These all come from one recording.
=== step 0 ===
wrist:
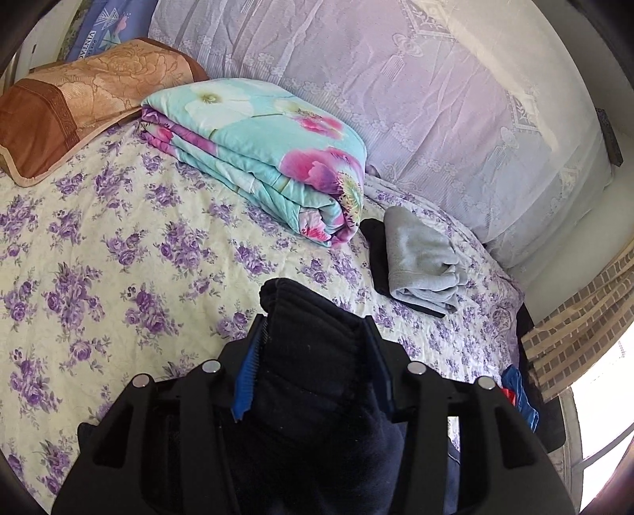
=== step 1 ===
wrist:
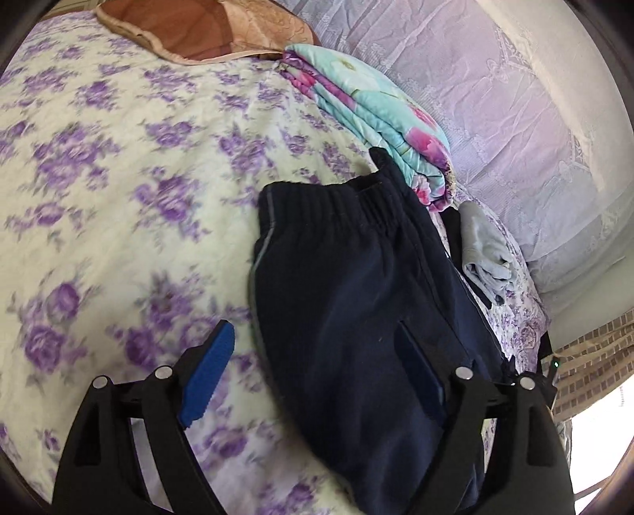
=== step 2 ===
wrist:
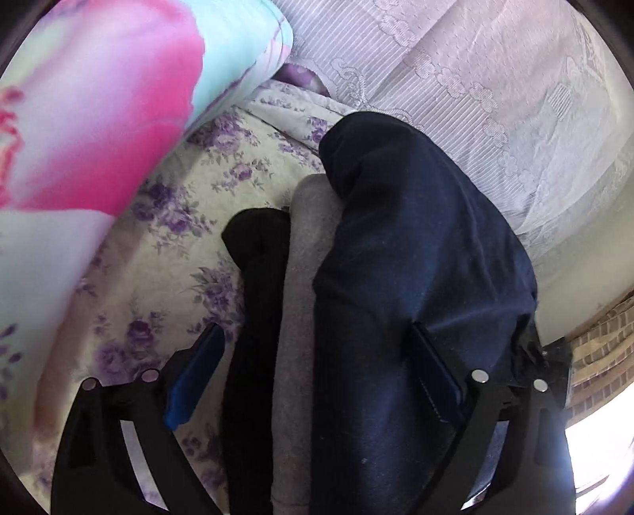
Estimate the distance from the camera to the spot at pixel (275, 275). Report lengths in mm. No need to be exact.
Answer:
The depth is 167 millimeters.
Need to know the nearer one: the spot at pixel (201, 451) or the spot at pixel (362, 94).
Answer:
The spot at pixel (201, 451) is in front.
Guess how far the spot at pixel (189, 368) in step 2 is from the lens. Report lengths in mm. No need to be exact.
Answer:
It's roughly 73 millimeters from the lens.
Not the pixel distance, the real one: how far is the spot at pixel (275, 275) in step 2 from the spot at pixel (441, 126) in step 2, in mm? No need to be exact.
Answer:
Looks like 412 millimeters.
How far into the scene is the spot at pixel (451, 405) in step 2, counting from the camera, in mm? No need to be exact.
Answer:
Its depth is about 62 millimeters.
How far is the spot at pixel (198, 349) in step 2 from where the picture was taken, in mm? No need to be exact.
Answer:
I'd estimate 82 millimeters.
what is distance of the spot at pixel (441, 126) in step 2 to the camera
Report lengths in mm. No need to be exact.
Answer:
The depth is 355 millimeters.
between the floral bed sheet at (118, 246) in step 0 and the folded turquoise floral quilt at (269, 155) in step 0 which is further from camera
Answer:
The folded turquoise floral quilt is further.
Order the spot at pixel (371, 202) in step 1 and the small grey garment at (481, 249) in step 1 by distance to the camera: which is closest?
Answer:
The spot at pixel (371, 202) in step 1 sits closer.
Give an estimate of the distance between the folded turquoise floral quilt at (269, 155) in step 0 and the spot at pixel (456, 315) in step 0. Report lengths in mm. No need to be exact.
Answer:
It comes to 672 millimeters.
